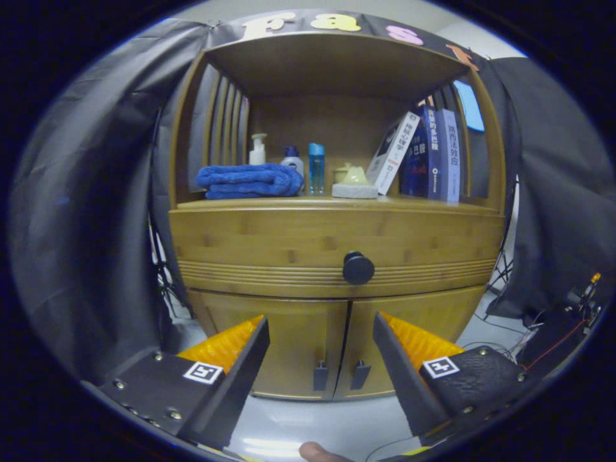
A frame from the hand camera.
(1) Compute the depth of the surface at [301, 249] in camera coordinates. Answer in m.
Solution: About 0.268 m.
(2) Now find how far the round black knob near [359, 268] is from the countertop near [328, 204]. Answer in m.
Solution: About 0.098 m.
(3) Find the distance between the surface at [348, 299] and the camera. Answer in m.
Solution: About 0.288 m.
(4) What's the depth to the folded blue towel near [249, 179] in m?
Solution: About 0.313 m.
